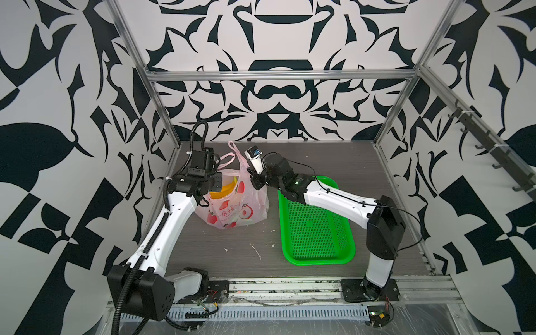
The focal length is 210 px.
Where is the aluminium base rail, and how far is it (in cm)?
(262, 291), 76.6 cm
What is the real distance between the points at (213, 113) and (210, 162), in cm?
59.9
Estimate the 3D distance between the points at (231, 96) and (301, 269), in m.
0.844
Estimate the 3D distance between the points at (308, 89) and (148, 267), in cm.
95.1
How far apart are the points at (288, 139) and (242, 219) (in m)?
0.616
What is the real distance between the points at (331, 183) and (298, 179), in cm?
38.0
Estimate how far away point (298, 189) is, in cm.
59.9
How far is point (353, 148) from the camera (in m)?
1.234
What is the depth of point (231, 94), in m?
1.057
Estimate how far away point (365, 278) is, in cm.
66.6
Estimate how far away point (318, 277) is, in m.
0.790
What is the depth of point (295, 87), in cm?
103.1
